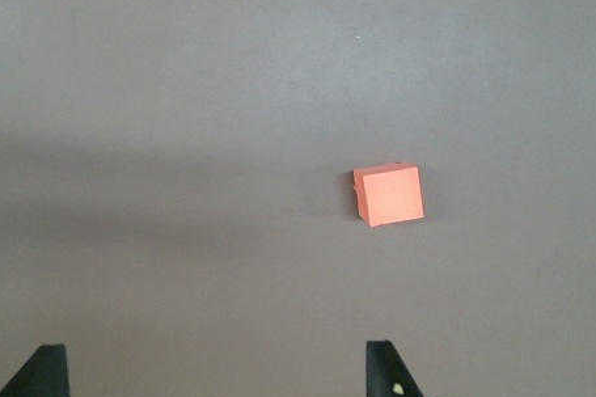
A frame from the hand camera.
Operator: Which direction and how far sideways to align the fingertips with the orange block at (387, 189) (mm)? Positive means right.
Robot: 165
Operator: How much reach is still needed along the approach axis to get level with the orange block at (387, 189) (mm)?
Robot: 399
